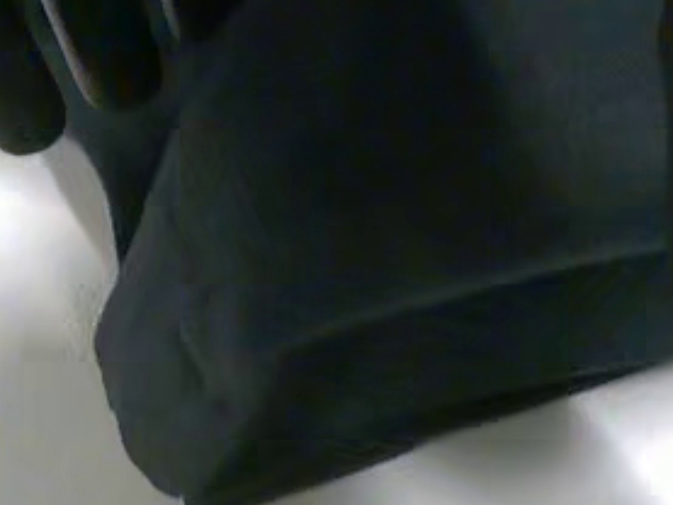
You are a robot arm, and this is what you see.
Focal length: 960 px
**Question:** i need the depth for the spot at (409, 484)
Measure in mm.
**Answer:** 158 millimeters.

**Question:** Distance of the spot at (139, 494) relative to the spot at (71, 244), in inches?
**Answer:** They're about 2.9 inches apart.

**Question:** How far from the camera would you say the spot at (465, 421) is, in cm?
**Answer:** Somewhere near 16.5 centimeters.

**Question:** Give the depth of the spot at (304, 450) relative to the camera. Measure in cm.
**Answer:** Roughly 16.0 centimeters from the viewpoint.

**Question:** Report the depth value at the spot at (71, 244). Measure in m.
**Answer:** Maybe 0.219 meters.

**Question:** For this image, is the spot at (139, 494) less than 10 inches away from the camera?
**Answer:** Yep.

